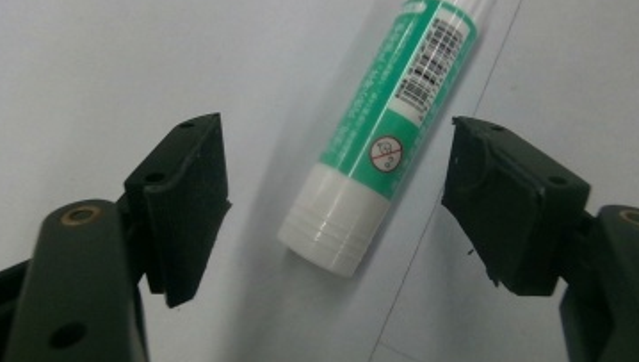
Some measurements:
Point (x=461, y=323) has a depth from the camera of 124 mm.
Point (x=477, y=222) has a depth from the camera of 96 mm.
Point (x=303, y=321) has a depth from the camera of 127 mm.
Point (x=207, y=282) has a depth from the camera of 131 mm.
Point (x=337, y=197) has a depth from the camera of 107 mm.
Point (x=89, y=188) has a depth from the camera of 136 mm.
The Euclidean distance from point (x=303, y=321) to point (x=337, y=197) measures 48 mm.
